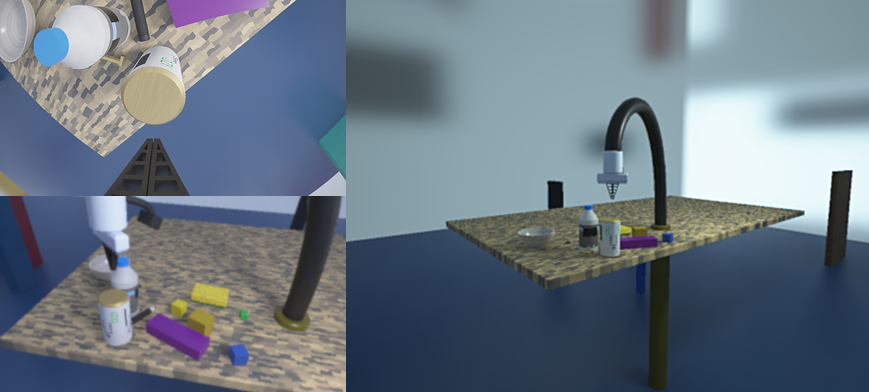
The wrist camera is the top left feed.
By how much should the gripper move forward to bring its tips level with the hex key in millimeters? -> 180
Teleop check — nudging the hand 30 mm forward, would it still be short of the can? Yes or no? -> yes
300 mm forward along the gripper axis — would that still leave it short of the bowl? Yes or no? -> no
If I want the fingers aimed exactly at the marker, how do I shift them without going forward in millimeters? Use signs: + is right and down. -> (-31, -74)
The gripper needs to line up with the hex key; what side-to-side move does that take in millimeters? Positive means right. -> -78
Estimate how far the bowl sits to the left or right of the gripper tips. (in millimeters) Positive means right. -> -313
